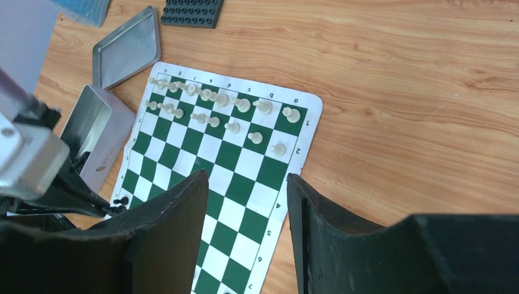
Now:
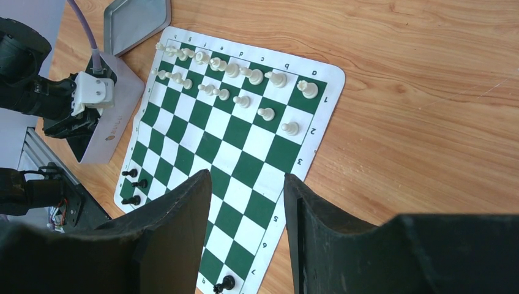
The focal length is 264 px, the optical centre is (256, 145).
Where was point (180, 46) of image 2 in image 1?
[170, 79]
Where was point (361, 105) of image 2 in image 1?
[338, 126]
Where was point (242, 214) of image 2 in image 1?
[237, 231]
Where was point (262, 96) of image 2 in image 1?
[251, 122]
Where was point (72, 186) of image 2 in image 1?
[55, 220]
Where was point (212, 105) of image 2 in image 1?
[204, 132]
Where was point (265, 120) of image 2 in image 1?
[254, 143]
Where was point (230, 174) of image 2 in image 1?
[223, 195]
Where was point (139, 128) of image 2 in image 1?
[130, 157]
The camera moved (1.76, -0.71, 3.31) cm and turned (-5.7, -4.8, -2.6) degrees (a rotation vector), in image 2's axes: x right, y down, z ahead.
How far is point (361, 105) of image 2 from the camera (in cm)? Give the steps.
In image 1: (338, 126)
Lens distortion: small
Without the rotation = (338, 126) rotated by (5.7, 4.8, 2.6) degrees = (366, 103)
Disparity in x = 366 - 361 = 5 px, too small to triangulate
Depth ≈ 26.8 cm
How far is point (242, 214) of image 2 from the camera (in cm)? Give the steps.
In image 1: (237, 231)
Lens distortion: small
Without the rotation = (237, 231) rotated by (5.7, 4.8, 2.6) degrees = (256, 202)
Disparity in x = 256 - 242 = 14 px
Pixels from centre = 256 - 256 = 0 px
Depth = (focal length * move right - pixels from centre * move ahead) / disparity = (264 * 1.76 - 0 * 3.31) / 14 = (464.64 - 0) / 14 = 464.64 / 14 = 33.2 cm
